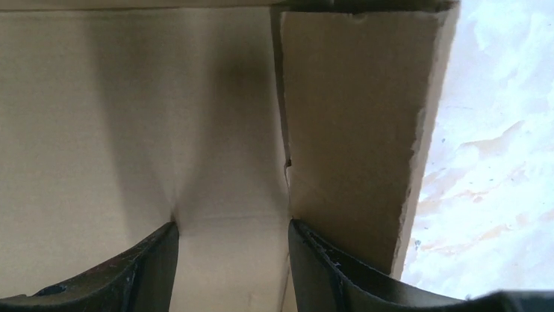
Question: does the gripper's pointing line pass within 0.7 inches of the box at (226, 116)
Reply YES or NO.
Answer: NO

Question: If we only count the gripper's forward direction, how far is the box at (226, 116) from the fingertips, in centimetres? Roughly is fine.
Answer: approximately 2 centimetres

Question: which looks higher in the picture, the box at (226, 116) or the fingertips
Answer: the box at (226, 116)

